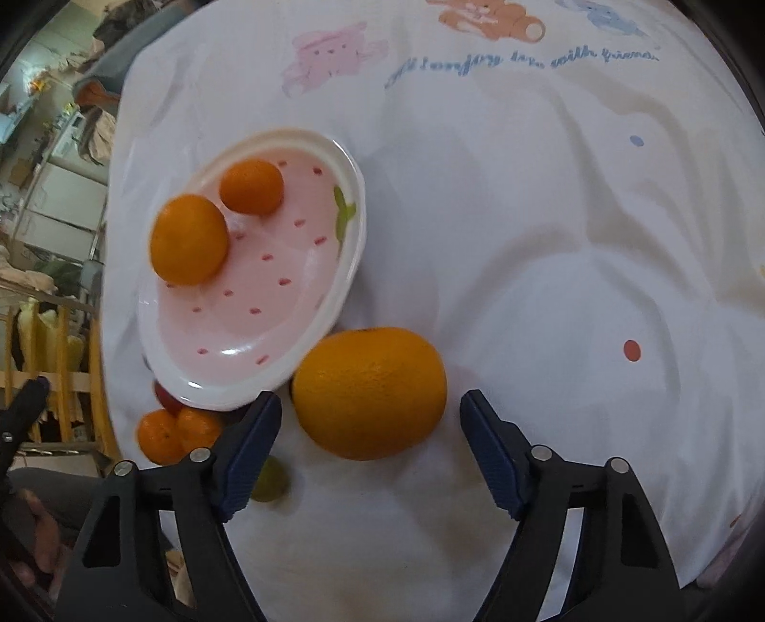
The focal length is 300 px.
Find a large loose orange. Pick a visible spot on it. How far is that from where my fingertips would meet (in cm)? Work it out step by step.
Where the fingertips would meet: pixel (373, 400), depth: about 12.9 cm
Large loose orange: pixel (370, 377), depth: about 9.9 cm
Forward = object depth - fingertip depth = 9.9 - 12.9 = -3.0 cm
Right of the fingertips: about -0.1 cm
Down from the fingertips: about -1.6 cm
Total distance = sqrt(forward^2 + right^2 + down^2) = sqrt((-3.0)^2 + (-0.1)^2 + (-1.6)^2) = 3.4 cm
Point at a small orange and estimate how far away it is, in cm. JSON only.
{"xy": [251, 187], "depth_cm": 16.0}
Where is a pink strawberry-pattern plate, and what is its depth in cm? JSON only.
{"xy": [354, 267], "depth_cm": 13.3}
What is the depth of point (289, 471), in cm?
14.3
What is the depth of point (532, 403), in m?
0.108
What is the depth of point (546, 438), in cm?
10.0
